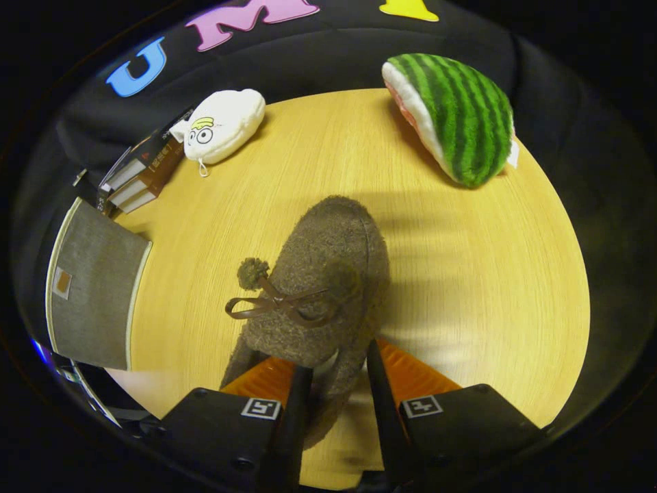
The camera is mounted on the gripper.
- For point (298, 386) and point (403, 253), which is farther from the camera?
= point (403, 253)
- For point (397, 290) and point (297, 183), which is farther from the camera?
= point (297, 183)
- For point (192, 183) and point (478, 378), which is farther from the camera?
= point (192, 183)
